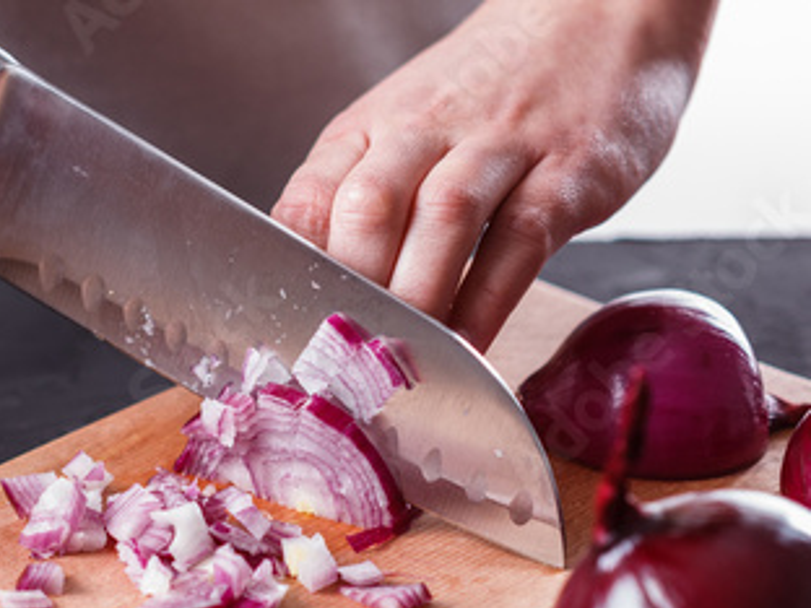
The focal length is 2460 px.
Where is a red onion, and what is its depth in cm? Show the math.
Location: (677, 375)
Edge pixels: (526, 380), (804, 409)
Size in the image = √((804 − 526)² + (409 − 380)²) = 280 px
True size ≈ 7.6 cm
Distance from the camera = focal length × true size ÷ size in the image = 2460 × 7.6 ÷ 280 = 66.8 cm
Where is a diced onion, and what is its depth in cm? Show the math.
Location: (391, 596)
Edge pixels: (341, 591), (430, 598)
Size in the image = √((430 − 341)² + (598 − 591)²) = 89 px
True size ≈ 2.2 cm
Distance from the camera = focal length × true size ÷ size in the image = 2460 × 2.2 ÷ 89 = 60.8 cm
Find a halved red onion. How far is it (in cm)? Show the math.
Location: (302, 461)
Edge pixels: (188, 427), (399, 489)
Size in the image = √((399 − 188)² + (489 − 427)²) = 220 px
True size ≈ 5.9 cm
Distance from the camera = focal length × true size ÷ size in the image = 2460 × 5.9 ÷ 220 = 66.0 cm
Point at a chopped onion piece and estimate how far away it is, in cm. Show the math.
Location: (349, 367)
Edge pixels: (310, 341), (391, 396)
Size in the image = √((391 − 310)² + (396 − 341)²) = 98 px
True size ≈ 2.6 cm
Distance from the camera = focal length × true size ÷ size in the image = 2460 × 2.6 ÷ 98 = 65.3 cm
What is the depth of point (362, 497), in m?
0.651
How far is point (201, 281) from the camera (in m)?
0.662
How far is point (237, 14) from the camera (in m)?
0.826
